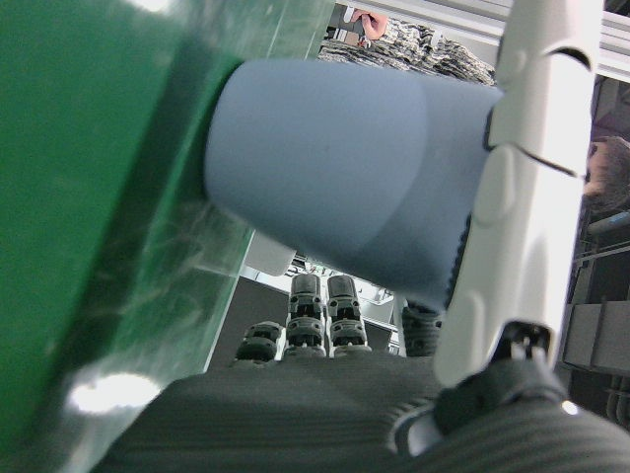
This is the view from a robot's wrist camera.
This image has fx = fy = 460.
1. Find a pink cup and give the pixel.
not found
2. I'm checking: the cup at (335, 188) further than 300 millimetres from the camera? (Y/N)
N
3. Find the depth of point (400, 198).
about 134 millimetres
